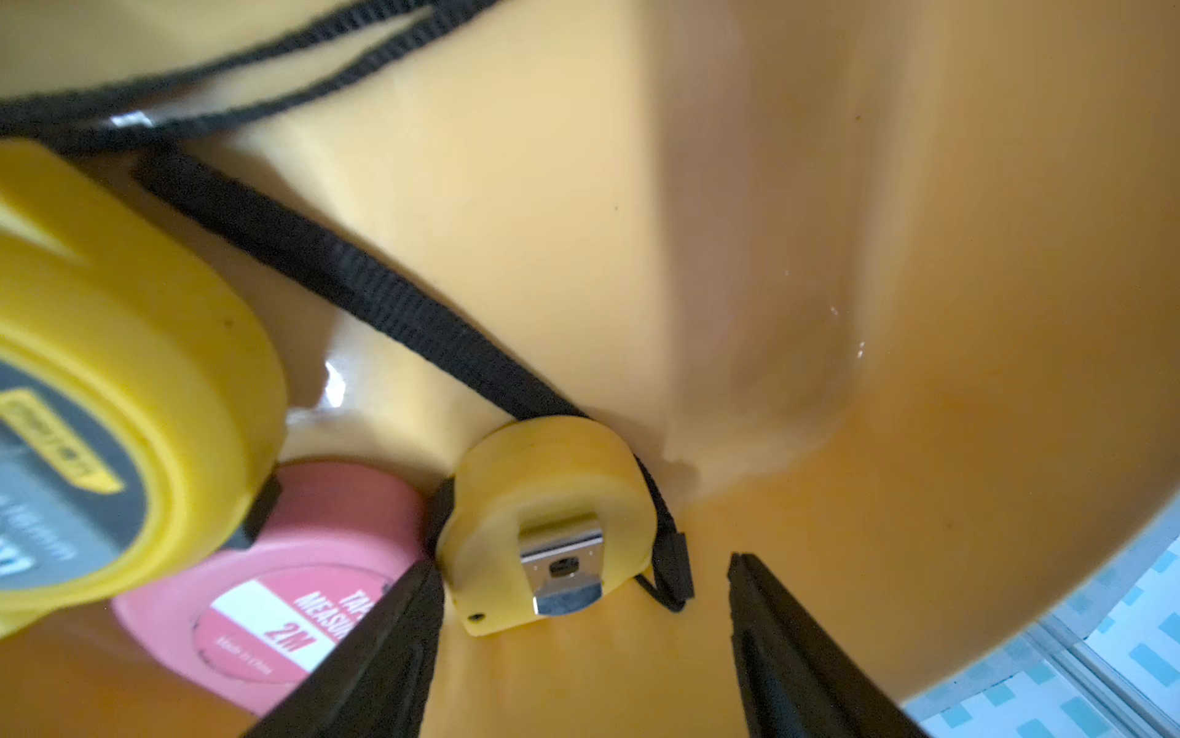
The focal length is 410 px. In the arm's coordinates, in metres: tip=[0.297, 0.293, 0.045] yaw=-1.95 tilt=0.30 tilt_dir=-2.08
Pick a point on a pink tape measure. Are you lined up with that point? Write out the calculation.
Pink tape measure: at (247, 618)
Where the gripper would land: (577, 570)
Gap right in the picture ≈ -0.071 m
Gap up in the picture ≈ 0.002 m
Picture right, in the arm's axes = (cos(yaw), sin(yaw)) = (cos(-1.95), sin(-1.95)) = (-0.370, -0.929)
Picture up, in the arm's axes = (-sin(yaw), cos(yaw)) = (0.929, -0.370)
Move = gap right * picture right + gap up * picture up = -0.071 * (-0.370, -0.929) + 0.002 * (0.929, -0.370) = (0.028, 0.065) m
New position = tip + move = (0.297, 0.293) + (0.028, 0.065) = (0.325, 0.358) m
Length of the move = sqrt(0.028^2 + 0.065^2) = 0.071 m
Lined up (within 0.02 m)? 0.071 >= 0.02, so no
